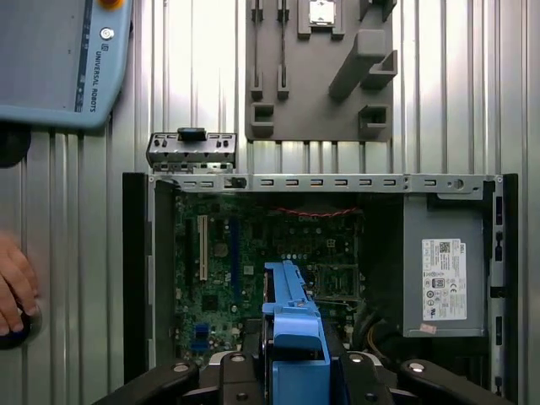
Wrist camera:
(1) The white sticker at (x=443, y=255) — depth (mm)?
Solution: ~316 mm
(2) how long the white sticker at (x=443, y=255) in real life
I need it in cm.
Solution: ~7.7 cm
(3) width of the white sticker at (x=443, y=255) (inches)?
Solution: ~1.6 in
